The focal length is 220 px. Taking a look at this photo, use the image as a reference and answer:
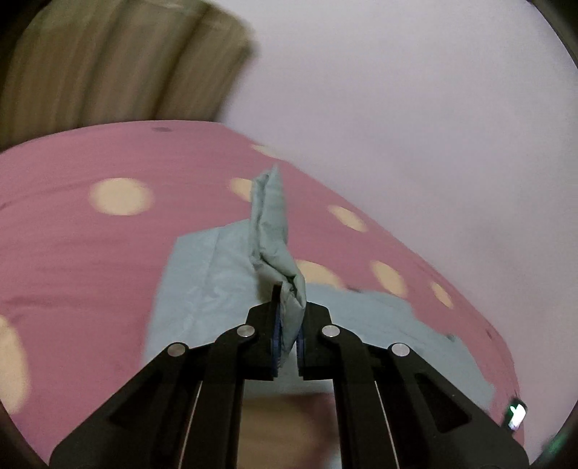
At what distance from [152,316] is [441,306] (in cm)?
68.0

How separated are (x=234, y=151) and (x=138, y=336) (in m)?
0.60

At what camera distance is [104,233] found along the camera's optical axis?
221 mm

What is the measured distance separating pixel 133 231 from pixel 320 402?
0.32 metres

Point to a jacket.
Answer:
(269,224)

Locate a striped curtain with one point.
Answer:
[108,61]

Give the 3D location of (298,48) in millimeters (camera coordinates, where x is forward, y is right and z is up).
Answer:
(622, 43, 718)

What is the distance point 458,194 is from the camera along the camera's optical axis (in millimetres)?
576

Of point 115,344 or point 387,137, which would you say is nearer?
point 115,344

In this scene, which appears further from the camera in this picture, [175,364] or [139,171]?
[139,171]

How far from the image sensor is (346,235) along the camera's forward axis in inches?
21.25

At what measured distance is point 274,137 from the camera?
2.549ft

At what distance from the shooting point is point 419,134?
57.6cm

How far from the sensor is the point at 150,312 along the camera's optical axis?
189 mm

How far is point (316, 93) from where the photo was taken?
666 mm

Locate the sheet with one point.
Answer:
(90,271)

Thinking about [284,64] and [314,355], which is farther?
[284,64]

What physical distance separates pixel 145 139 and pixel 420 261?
0.92 m

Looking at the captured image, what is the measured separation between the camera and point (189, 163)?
45.6cm

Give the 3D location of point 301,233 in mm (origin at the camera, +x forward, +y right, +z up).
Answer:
(457, 29, 4)
